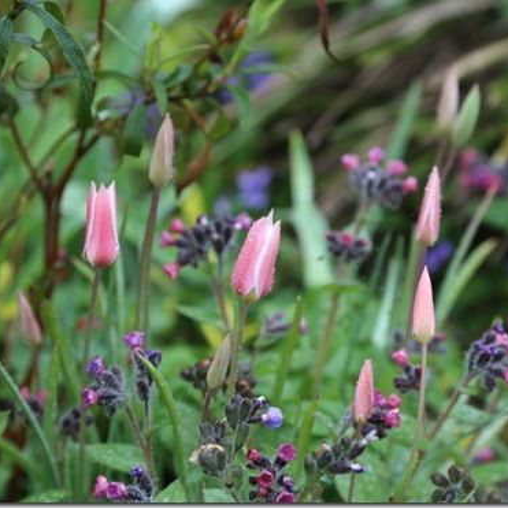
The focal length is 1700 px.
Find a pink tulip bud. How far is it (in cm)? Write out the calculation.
Pixel: (258, 260)
Opposite edges: (247, 300), (270, 212)
Size in pixels = sqrt((270 - 247)^2 + (300 - 212)^2) = 91 px
Real size ≈ 4.5 cm
Distance = focal length * real size / size in pixels = 1700 * 4.5 / 91 = 84.1 cm
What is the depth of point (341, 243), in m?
1.082
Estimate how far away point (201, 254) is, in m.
1.037
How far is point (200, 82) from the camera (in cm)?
108.4
